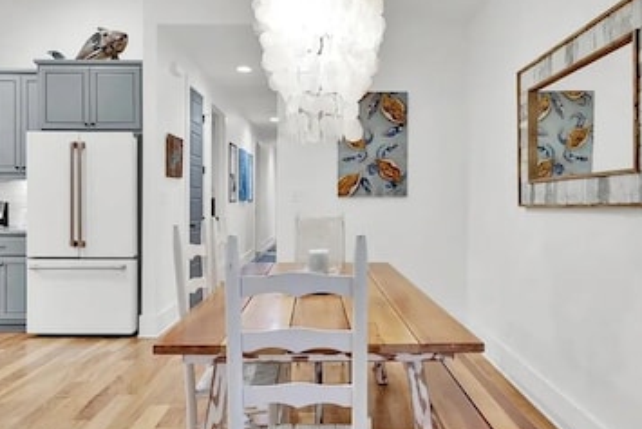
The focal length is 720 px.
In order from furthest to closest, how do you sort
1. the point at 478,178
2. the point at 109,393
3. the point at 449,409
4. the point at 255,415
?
the point at 478,178
the point at 109,393
the point at 255,415
the point at 449,409

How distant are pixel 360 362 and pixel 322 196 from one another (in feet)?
14.0

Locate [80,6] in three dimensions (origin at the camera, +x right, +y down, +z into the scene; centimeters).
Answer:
(-213, -184, 654)

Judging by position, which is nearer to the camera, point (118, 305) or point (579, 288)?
point (579, 288)

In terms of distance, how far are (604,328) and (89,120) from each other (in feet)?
14.8

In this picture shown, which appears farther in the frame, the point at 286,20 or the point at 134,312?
the point at 134,312

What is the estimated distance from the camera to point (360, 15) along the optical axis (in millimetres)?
3308

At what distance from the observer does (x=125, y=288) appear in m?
5.81

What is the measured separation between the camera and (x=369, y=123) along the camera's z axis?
5858 mm

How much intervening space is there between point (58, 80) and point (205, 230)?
3251 mm

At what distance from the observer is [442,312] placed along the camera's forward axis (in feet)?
7.99

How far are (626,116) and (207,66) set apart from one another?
4.80m

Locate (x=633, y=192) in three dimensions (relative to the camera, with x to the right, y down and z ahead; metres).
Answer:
(1.17, -0.08, 2.67)

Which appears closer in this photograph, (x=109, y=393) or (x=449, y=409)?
(x=449, y=409)

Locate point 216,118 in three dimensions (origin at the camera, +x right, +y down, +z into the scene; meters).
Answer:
(-1.26, -1.14, 8.74)

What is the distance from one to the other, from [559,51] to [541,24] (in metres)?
0.51

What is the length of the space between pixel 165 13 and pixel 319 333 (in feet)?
14.5

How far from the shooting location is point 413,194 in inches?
232

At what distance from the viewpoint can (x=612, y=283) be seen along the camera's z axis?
9.61 feet

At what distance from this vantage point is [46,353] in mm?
5193

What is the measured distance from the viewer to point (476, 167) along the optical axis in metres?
5.57

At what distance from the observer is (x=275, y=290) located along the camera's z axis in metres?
1.59

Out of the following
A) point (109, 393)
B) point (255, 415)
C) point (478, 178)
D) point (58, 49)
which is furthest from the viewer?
point (58, 49)
